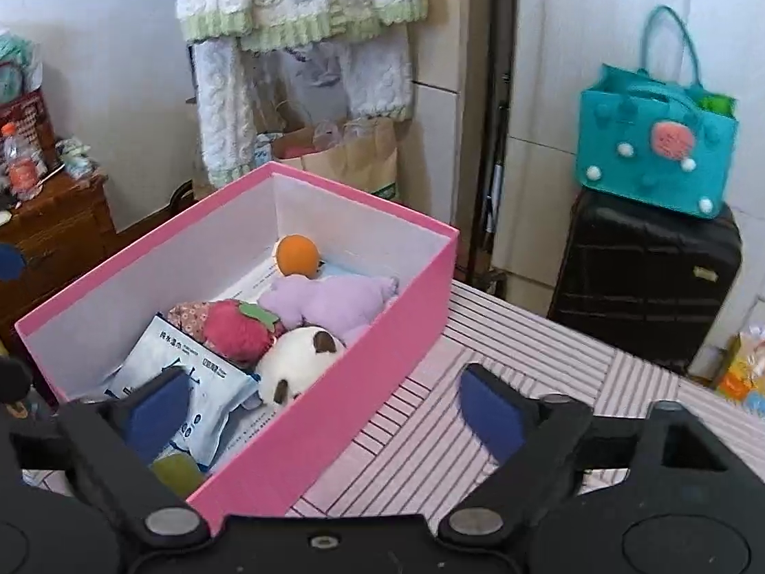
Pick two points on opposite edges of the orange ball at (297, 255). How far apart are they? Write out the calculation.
Physical span: about 4.2 cm
Edge pixels: (275, 253), (319, 258)
Span in the image = sqrt((319 - 275)^2 + (258 - 253)^2) = 44 px
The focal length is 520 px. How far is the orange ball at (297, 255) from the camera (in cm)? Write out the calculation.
Depth = focal length * physical span / span in the image = 520 * 4.2 / 44 = 49.6 cm
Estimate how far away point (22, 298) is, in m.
1.024
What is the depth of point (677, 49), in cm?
74.5
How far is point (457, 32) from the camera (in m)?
1.126
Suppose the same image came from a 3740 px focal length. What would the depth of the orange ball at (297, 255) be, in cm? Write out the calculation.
Depth = focal length * physical span / span in the image = 3740 * 4.2 / 44 = 357.0 cm
